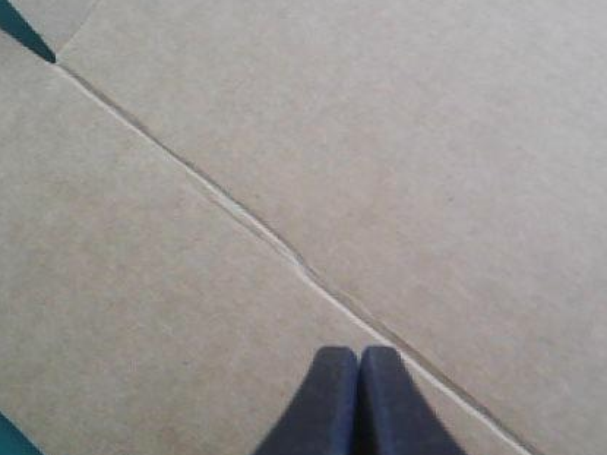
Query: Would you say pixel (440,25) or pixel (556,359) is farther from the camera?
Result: pixel (440,25)
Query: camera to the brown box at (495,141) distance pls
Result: roughly 9.0 inches
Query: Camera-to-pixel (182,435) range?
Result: roughly 8.8 inches
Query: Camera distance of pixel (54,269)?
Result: roughly 9.5 inches
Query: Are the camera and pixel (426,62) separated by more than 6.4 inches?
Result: yes
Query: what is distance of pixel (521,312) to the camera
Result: roughly 8.4 inches
